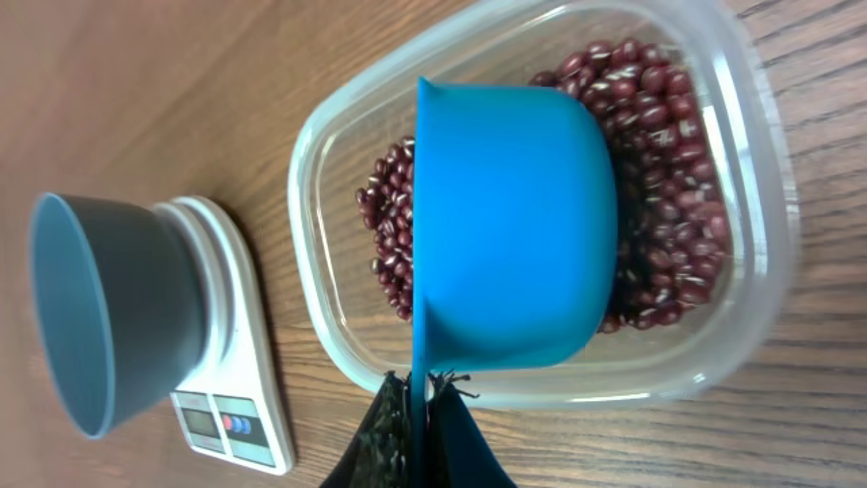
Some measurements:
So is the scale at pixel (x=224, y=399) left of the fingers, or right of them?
Left
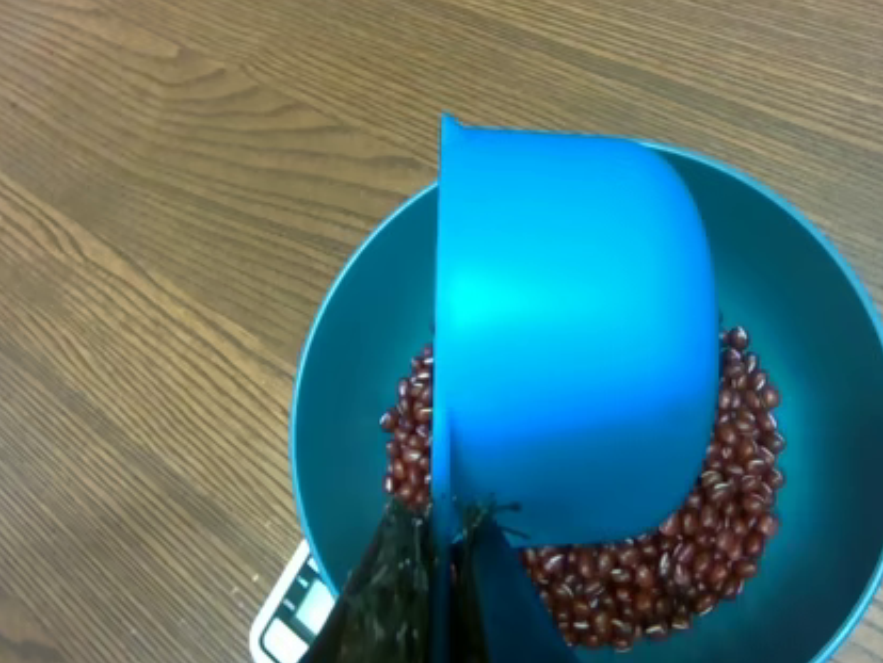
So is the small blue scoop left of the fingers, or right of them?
Right
